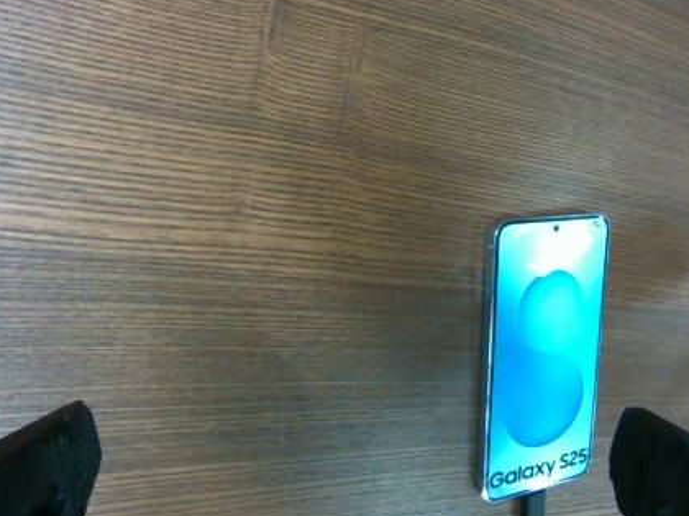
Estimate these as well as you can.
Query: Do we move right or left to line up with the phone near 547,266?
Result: right
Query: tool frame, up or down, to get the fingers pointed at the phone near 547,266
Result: down
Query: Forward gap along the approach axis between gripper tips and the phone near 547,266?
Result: approx. 156 millimetres
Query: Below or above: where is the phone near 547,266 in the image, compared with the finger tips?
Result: above
